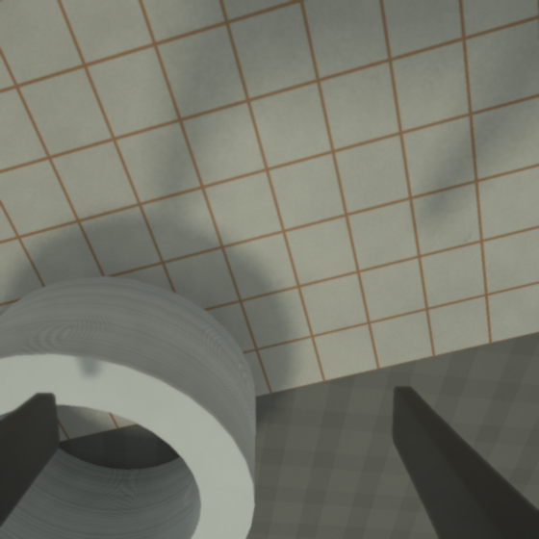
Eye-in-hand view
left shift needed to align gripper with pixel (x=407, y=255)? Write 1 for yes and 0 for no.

0

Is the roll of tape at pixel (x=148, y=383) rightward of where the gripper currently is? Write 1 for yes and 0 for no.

0

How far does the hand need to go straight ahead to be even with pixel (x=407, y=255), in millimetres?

57

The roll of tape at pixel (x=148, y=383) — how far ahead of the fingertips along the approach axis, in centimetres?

1.4

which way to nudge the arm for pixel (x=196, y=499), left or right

left

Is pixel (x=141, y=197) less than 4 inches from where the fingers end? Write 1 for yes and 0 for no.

1

